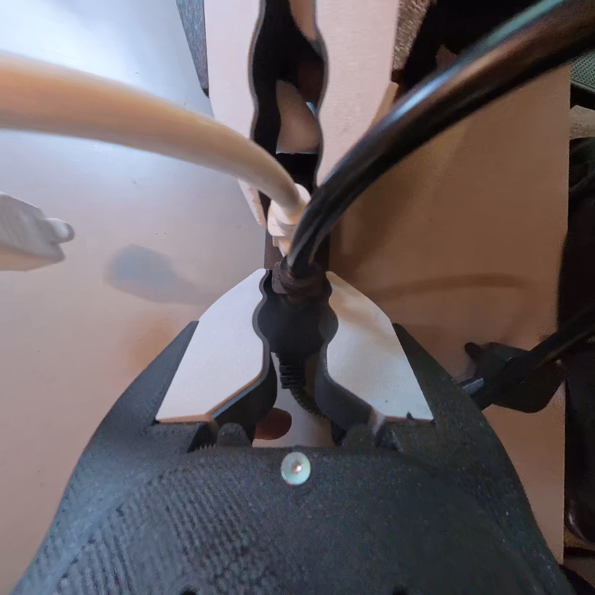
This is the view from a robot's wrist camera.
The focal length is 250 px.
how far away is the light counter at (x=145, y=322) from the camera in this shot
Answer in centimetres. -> 16.2cm.
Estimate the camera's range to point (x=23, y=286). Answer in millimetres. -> 156mm.
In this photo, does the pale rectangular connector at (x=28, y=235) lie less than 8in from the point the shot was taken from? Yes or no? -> Yes.
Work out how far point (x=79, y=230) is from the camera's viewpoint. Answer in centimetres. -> 16.0cm.
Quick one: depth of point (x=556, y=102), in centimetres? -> 19.0cm.
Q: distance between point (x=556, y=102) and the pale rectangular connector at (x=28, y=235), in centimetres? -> 34.2cm.
